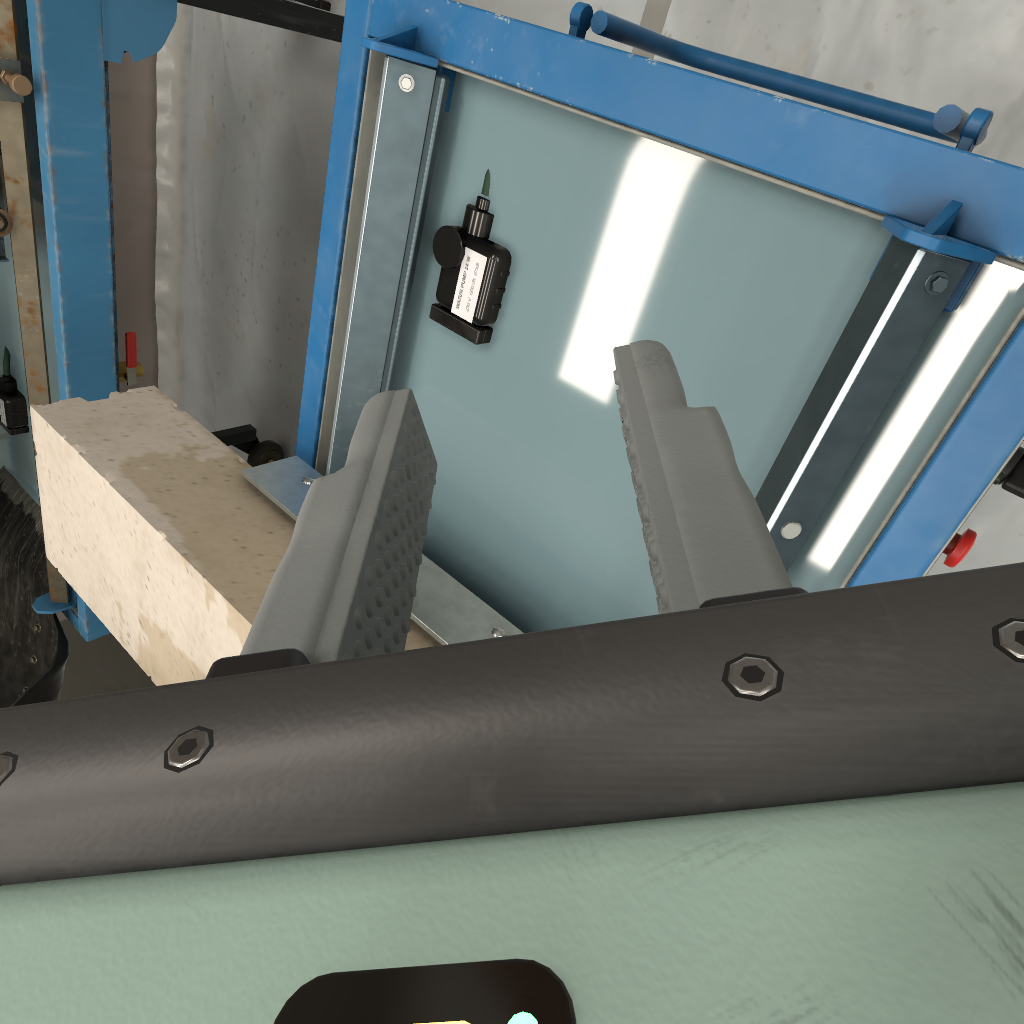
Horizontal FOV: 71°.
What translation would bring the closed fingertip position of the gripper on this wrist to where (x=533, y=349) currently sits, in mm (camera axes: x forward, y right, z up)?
(452, 16, 114)

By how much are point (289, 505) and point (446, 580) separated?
0.553ft

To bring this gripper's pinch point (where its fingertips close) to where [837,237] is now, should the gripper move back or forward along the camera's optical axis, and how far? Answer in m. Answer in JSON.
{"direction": "forward", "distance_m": 0.287}

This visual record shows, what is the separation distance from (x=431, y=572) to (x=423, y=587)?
2.4 cm

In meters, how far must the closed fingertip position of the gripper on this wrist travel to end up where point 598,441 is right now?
0.444

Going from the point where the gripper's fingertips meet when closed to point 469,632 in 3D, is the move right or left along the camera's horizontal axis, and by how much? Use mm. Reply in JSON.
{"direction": "left", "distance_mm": 37}

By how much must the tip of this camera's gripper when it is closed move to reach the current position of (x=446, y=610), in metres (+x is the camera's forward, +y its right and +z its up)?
(0.465, -0.058, -0.106)

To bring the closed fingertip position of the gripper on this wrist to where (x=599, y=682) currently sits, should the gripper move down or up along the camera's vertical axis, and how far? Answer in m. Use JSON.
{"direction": "down", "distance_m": 0.036}

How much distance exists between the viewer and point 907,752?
0.051 metres

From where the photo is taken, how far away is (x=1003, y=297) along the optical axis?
1.299 feet

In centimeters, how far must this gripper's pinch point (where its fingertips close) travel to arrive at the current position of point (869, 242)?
37.5

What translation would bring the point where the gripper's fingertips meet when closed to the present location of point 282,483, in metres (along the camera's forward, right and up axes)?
(0.556, -0.227, 0.006)

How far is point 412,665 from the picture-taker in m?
0.068

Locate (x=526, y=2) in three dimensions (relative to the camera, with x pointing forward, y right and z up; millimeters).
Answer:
(1401, 28, 990)

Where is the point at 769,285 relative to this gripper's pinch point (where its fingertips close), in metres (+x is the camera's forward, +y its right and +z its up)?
(0.320, 0.166, 0.126)

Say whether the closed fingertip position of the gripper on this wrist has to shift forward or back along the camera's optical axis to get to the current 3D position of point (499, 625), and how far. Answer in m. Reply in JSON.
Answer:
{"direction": "forward", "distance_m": 0.467}

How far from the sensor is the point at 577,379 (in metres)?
0.584

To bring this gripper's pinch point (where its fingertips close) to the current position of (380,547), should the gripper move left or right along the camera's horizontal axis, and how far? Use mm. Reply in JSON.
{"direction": "left", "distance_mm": 22}

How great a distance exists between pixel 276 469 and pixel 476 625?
0.898 feet

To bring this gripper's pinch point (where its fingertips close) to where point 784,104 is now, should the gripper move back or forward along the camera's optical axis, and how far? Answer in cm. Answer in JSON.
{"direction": "forward", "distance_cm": 25.9}
